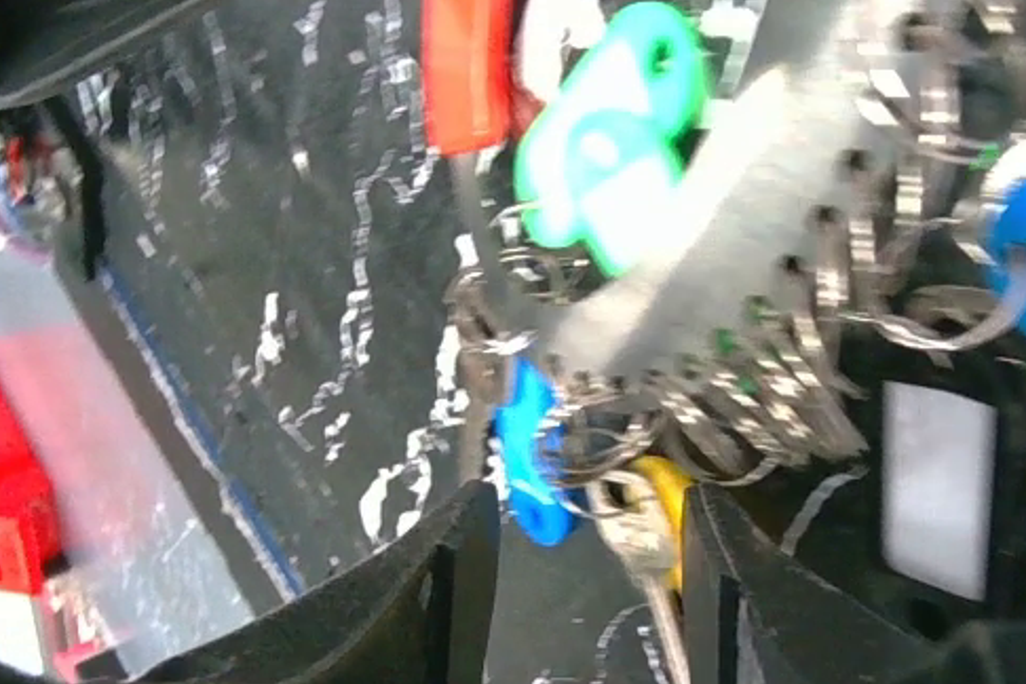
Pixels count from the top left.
The white tag near <938, 423> — depth? Answer in a sentence.
=> I'd say 4.8 inches.
Let's figure out how wide the white tag near <938, 423> is. Tell me briefly.
=> Somewhere near 0.6 inches.
